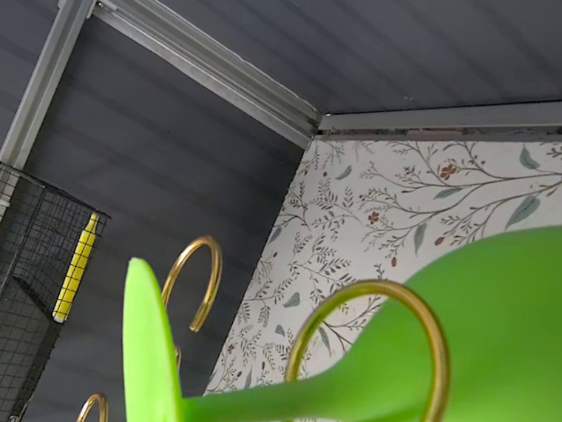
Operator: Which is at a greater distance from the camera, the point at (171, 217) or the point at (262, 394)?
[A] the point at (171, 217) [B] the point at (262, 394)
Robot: A
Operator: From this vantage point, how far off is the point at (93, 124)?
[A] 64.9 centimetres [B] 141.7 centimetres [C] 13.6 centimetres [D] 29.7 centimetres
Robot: A
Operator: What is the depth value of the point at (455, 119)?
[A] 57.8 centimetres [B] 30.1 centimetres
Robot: A
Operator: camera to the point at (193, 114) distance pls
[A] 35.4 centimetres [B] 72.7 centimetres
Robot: B
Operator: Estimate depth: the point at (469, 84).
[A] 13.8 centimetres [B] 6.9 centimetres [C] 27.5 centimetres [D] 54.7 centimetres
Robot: D
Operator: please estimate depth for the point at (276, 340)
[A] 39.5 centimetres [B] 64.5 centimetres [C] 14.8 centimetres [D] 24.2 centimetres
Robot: B
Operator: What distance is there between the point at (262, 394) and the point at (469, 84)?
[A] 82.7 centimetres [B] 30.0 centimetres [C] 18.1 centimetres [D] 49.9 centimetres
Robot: D
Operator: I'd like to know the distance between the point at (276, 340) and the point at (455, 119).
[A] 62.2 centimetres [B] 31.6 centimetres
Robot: B
